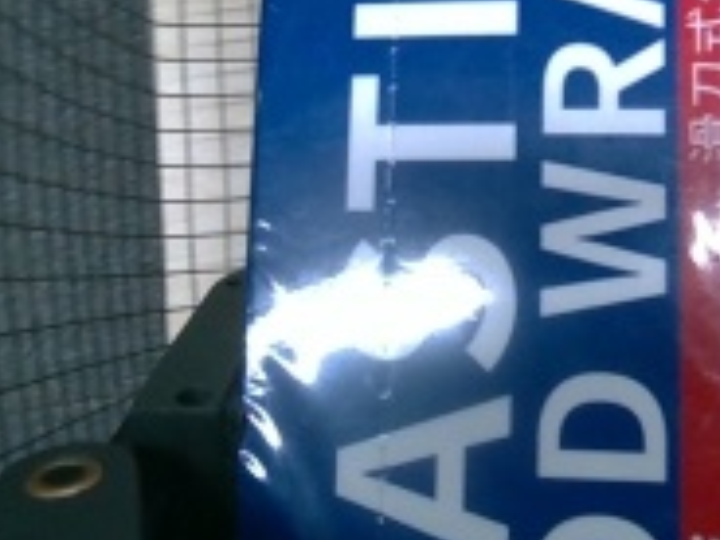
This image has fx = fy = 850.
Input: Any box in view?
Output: yes
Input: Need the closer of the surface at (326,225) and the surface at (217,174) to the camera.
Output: surface at (326,225)
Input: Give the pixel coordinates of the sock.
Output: not in the image
